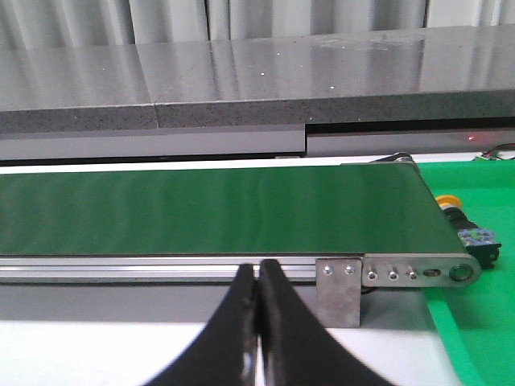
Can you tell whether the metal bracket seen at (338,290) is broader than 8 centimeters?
No

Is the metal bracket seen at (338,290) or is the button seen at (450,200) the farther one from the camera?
The more distant is the button.

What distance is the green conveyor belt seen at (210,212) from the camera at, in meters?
It's roughly 0.353 meters from the lens.

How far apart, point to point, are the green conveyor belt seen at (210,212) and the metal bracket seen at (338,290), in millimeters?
Just about 130 millimeters.

